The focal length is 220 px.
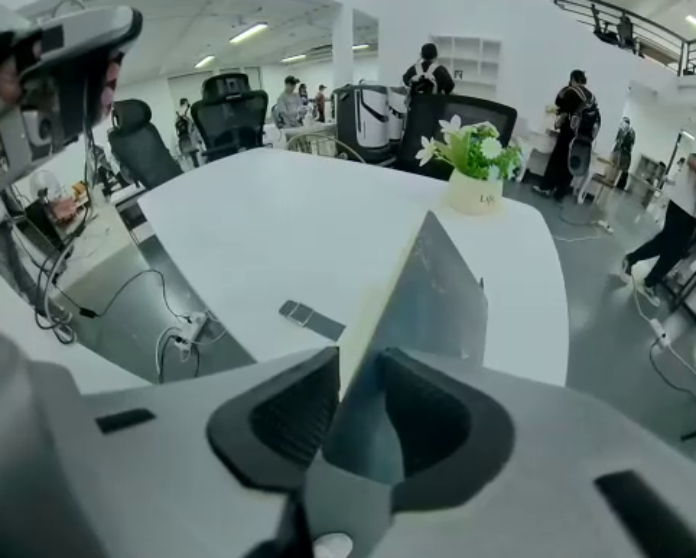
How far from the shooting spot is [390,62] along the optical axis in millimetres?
2492

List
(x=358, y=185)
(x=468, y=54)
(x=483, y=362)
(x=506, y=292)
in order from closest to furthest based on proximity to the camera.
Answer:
(x=483, y=362) < (x=506, y=292) < (x=358, y=185) < (x=468, y=54)

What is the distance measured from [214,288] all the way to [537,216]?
26.66 inches

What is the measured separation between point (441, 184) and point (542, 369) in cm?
49.1

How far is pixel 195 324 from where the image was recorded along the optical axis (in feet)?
3.603

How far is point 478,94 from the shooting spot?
2.085 meters

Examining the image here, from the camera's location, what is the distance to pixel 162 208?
1.685 ft

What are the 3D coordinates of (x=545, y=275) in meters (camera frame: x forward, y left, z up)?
(0.277, -0.319, -0.007)

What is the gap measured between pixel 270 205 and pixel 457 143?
0.427 meters

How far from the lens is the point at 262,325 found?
25.9 centimetres

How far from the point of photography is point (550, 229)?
1561 mm

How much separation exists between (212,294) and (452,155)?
0.498m

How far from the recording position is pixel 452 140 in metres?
0.346

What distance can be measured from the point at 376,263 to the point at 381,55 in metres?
4.359

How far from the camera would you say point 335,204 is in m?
0.452

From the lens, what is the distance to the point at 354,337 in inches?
8.97

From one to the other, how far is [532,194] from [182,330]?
3.626 m

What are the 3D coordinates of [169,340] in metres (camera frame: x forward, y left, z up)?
(1.060, 1.011, -0.383)

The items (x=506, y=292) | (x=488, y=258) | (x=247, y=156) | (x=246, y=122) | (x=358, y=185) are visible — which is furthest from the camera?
(x=246, y=122)

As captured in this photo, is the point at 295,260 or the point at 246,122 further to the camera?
the point at 246,122

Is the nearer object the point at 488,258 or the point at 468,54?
the point at 488,258

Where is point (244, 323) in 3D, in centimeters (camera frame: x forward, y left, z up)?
(26.2, 12.9, -5.8)

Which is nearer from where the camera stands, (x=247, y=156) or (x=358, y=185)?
(x=358, y=185)
